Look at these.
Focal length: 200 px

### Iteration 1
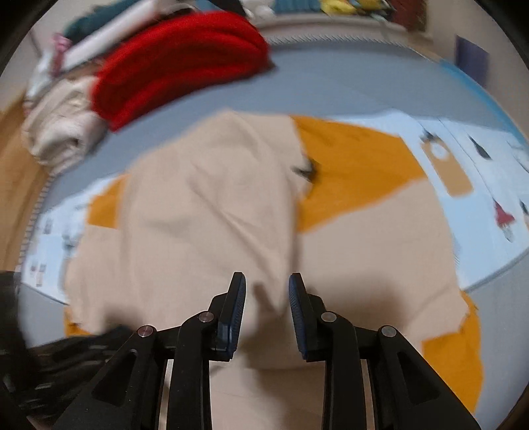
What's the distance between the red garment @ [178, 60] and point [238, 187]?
44.4 centimetres.
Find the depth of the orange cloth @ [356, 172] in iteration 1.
22.6 centimetres.

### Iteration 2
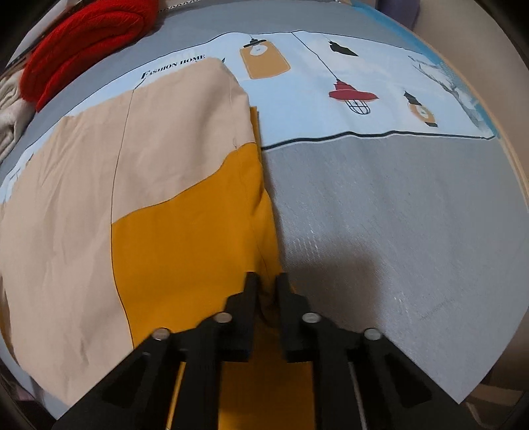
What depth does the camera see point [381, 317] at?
14.6 centimetres.
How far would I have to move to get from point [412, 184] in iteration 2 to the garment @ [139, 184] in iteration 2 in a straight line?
28.0 centimetres.
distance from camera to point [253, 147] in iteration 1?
25.0 centimetres.
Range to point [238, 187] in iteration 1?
23.9 centimetres.
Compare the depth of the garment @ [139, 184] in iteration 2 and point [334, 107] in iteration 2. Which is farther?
Point [334, 107] in iteration 2.
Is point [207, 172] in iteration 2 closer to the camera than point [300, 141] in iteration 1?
Yes.
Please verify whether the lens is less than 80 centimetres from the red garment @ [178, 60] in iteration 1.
Yes.
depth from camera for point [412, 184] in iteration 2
18.1 centimetres.
